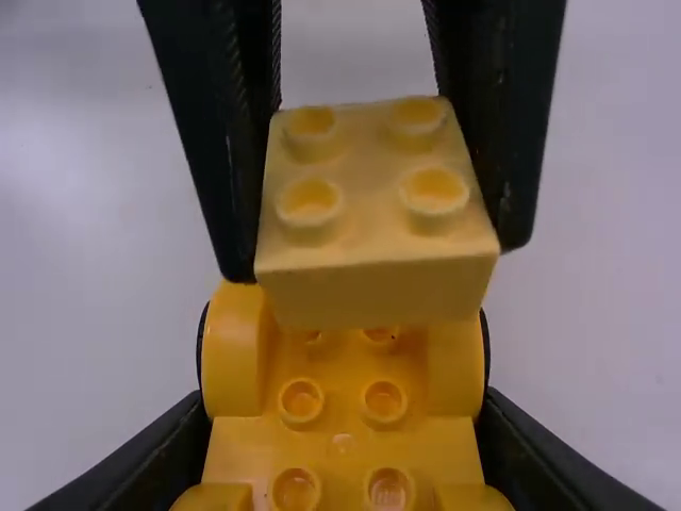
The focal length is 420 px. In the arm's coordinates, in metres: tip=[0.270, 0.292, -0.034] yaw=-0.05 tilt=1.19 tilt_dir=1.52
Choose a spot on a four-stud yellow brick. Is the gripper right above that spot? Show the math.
Four-stud yellow brick: at (368, 240)
Spot straight below the gripper: (344, 413)
Offset right in the picture ≈ 0.004 m
Offset up in the picture ≈ 0.002 m
Picture right, in the arm's axes = (cos(yaw), sin(yaw)) = (cos(-0.05), sin(-0.05)) = (0.999, -0.050)
Picture up, in the arm's axes = (-sin(yaw), cos(yaw)) = (0.050, 0.999)
Move = offset right × picture right + offset up × picture up = 0.004 × (0.999, -0.050) + 0.002 × (0.050, 0.999) = (0.004, 0.002) m
Goal = tip + move = (0.270, 0.292) + (0.004, 0.002) = (0.274, 0.294) m
Length of the move = √(0.004² + 0.002²) = 0.004 m
Lined up (within 0.02 m)? 0.004 < 0.02, so yes
